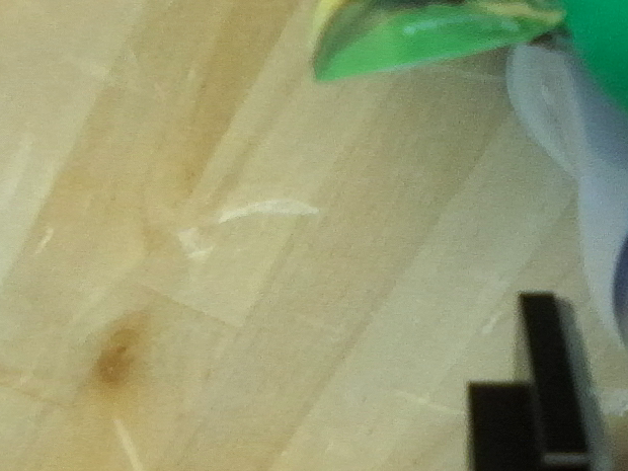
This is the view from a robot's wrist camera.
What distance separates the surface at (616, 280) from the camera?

142 mm

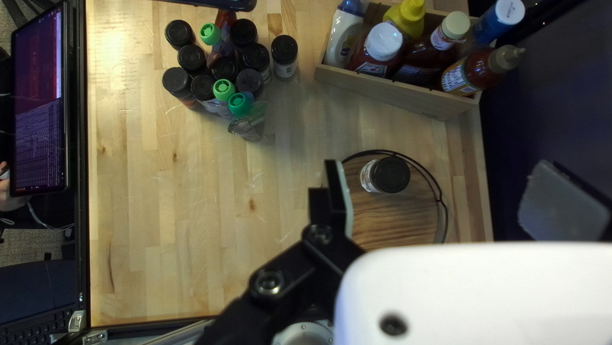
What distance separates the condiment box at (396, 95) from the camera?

611 mm

